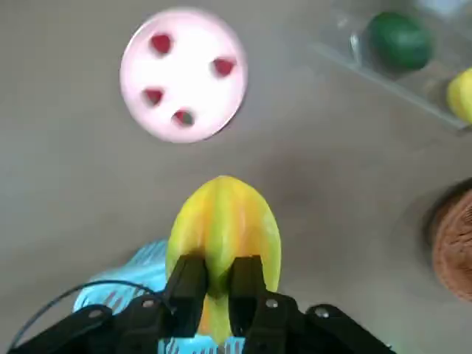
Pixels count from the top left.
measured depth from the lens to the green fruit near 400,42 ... 38.1 cm
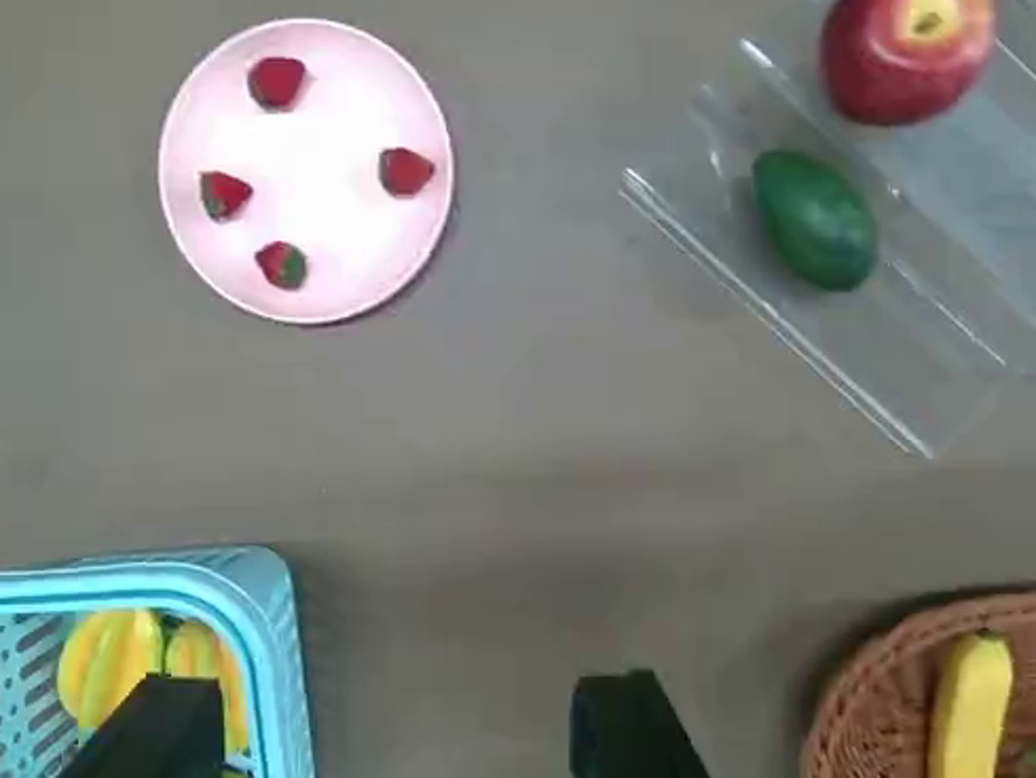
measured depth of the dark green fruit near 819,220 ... 47.7 cm
